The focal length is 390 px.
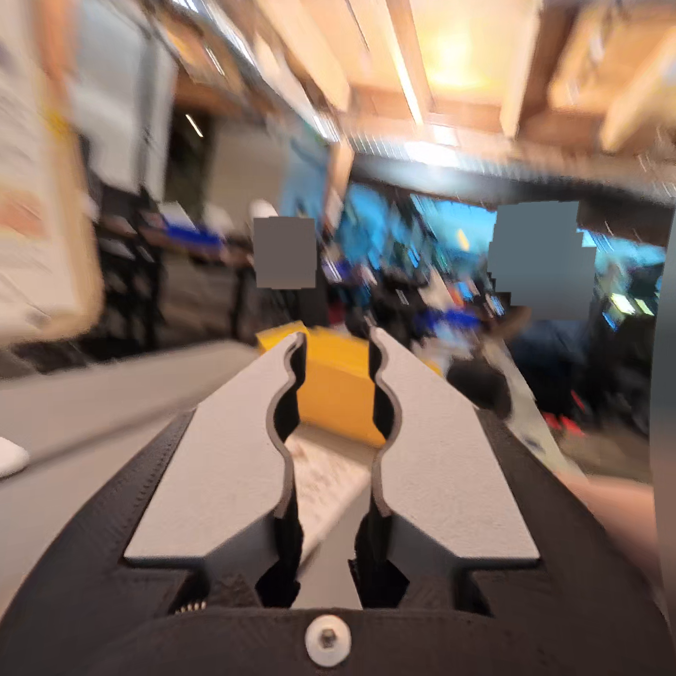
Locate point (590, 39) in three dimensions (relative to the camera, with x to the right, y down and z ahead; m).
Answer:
(2.299, -2.675, 3.791)

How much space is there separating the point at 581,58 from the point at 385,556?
17.620ft

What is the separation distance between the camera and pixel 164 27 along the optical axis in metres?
4.769

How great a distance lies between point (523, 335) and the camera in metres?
2.005

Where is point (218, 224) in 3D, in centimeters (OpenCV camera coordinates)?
(-72.2, -66.0, 243.3)

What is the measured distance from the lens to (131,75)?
4.986 m

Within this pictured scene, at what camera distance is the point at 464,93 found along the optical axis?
5234 millimetres

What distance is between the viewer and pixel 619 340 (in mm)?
2075

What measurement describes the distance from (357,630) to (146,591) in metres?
0.033

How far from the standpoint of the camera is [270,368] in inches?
4.32

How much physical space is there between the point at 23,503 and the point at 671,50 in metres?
4.914

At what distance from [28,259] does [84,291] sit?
2.02 inches

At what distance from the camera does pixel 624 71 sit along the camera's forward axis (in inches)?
162.50

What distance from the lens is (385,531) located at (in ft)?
0.224

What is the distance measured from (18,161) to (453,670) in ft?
1.416

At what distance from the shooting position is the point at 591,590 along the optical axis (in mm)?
56

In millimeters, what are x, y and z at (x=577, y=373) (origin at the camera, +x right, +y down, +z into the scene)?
(1200, 196, 1942)
